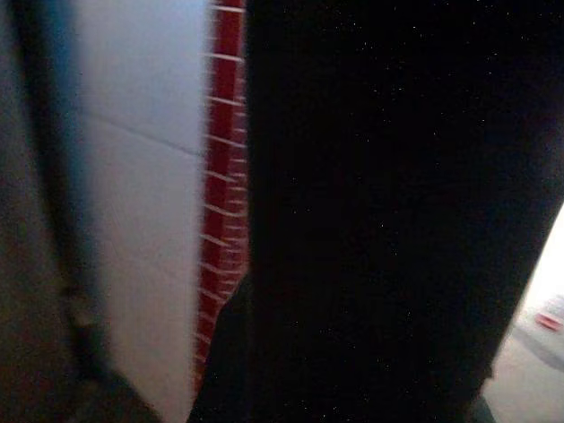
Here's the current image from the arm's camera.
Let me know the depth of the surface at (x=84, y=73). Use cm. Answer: Roughly 54.7 cm from the viewpoint.
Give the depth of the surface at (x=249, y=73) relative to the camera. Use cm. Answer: Depth: 5.0 cm.
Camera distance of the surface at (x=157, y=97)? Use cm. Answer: Close to 47.7 cm.
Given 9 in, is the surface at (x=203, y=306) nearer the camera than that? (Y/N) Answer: N
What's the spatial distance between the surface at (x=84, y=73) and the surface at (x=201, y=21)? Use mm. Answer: 255 mm
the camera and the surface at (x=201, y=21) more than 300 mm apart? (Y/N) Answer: Y
